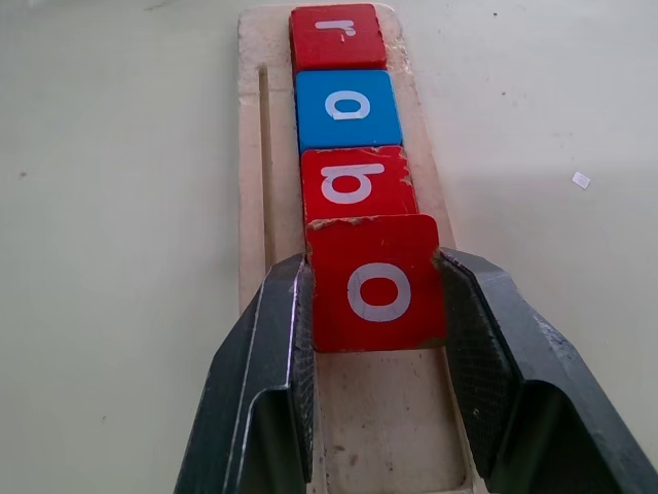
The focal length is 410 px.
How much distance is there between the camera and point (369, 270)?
0.315 feet

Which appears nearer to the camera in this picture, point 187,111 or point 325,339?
point 325,339

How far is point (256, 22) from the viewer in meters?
0.15

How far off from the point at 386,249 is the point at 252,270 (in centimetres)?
3.7

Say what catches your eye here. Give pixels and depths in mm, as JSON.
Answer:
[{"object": "wooden tray", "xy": [257, 134], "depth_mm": 130}]

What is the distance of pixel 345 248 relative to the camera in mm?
97

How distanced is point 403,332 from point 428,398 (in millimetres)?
21

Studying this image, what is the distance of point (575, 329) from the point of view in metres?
0.12

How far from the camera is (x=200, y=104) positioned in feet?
0.46

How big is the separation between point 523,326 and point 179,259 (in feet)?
0.30

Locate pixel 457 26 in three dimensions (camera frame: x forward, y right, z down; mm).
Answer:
(165, 54, -90)

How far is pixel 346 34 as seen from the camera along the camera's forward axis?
0.14 m

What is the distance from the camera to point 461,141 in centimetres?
14.1

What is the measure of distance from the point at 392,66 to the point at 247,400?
0.13 meters

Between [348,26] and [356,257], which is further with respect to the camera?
[348,26]

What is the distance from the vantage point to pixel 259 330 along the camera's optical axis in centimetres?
6.8

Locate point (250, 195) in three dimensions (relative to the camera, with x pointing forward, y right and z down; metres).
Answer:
(0.121, -0.022, -0.015)

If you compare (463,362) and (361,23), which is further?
(361,23)
